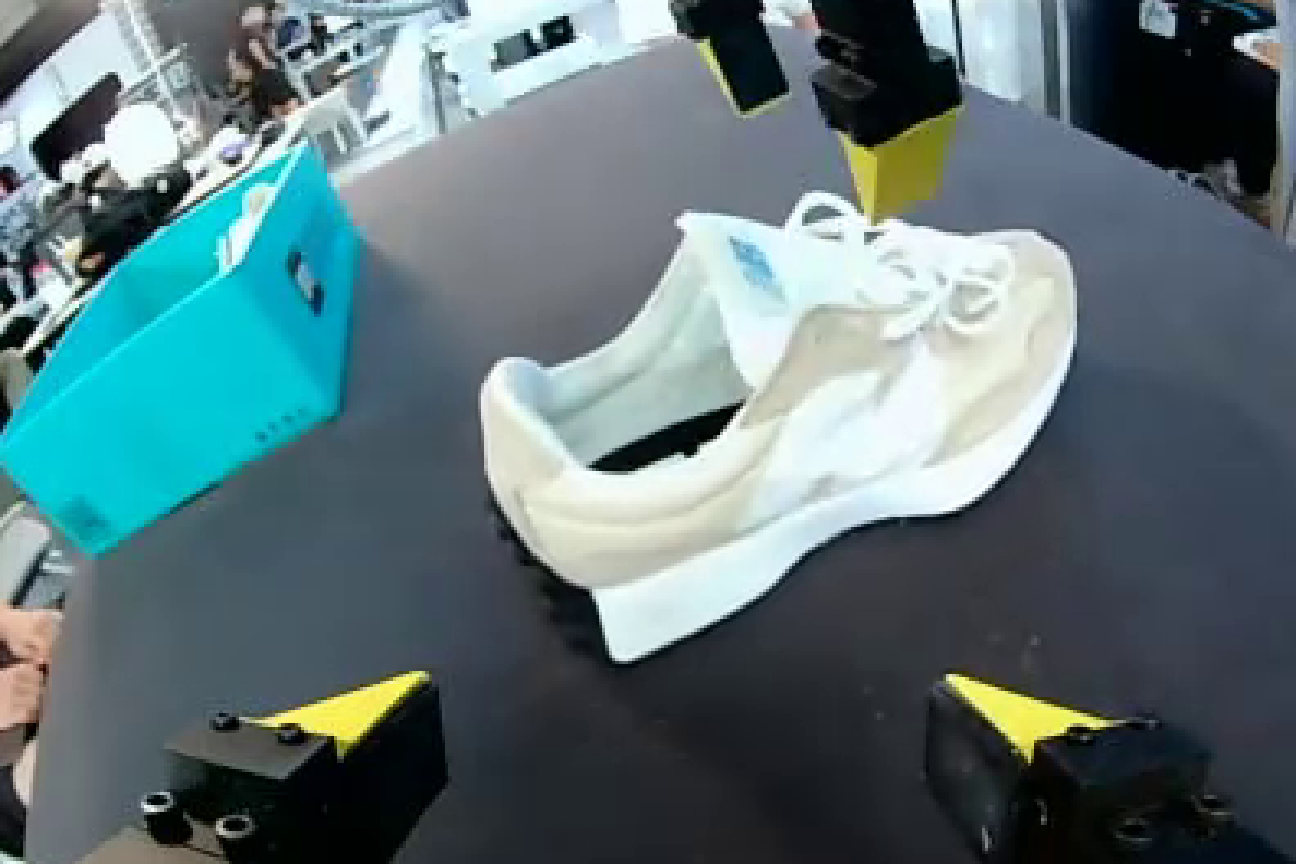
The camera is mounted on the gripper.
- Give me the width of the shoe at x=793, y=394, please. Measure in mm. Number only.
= 138
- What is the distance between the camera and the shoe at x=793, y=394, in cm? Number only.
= 22.5
